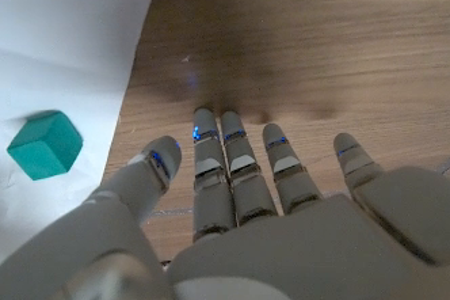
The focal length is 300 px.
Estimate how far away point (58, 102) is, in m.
0.165
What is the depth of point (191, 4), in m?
0.129
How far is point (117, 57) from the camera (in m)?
0.147
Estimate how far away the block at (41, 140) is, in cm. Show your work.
Actual size ≈ 3.5 cm
Opposite edges: (24, 123), (70, 169)
Size in the image = √((70 − 24)² + (169 − 123)²) = 65 px
Depth = focal length × actual size / size in the image = 300 × 3.5 / 65 = 16.2 cm
